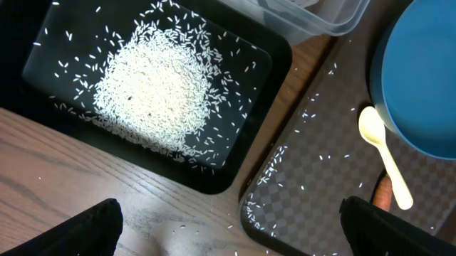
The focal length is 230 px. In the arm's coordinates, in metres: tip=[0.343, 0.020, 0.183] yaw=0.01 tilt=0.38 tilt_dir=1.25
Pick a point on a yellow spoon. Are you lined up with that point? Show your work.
Yellow spoon: at (372, 131)
Where the gripper would land: (209, 140)
Error right in the picture: about 0.207 m
Error up in the picture: about 0.011 m
Picture right, in the arm's axes = (cos(yaw), sin(yaw)) = (cos(0.01), sin(0.01)) = (1.000, 0.010)
Picture up, in the arm's axes = (-sin(yaw), cos(yaw)) = (-0.010, 1.000)
Move = error right * picture right + error up * picture up = 0.207 * (1.000, 0.010) + 0.011 * (-0.010, 1.000) = (0.207, 0.013) m
Target = tip + move = (0.343, 0.020) + (0.207, 0.013) = (0.550, 0.033) m
Length of the move = sqrt(0.207^2 + 0.013^2) = 0.207 m
Lined up (within 0.02 m)? 0.207 >= 0.02, so no
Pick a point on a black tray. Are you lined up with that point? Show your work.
Black tray: at (26, 100)
Where the gripper would land: (209, 140)
Error right in the picture: about -0.200 m
Error up in the picture: about 0.046 m
Picture right, in the arm's axes = (cos(yaw), sin(yaw)) = (cos(0.01), sin(0.01)) = (1.000, 0.010)
Picture up, in the arm's axes = (-sin(yaw), cos(yaw)) = (-0.010, 1.000)
Move = error right * picture right + error up * picture up = -0.200 * (1.000, 0.010) + 0.046 * (-0.010, 1.000) = (-0.200, 0.044) m
Target = tip + move = (0.343, 0.020) + (-0.200, 0.044) = (0.143, 0.064) m
Length of the move = sqrt((-0.200)^2 + 0.044^2) = 0.205 m
Lined up (within 0.02 m)? 0.205 >= 0.02, so no
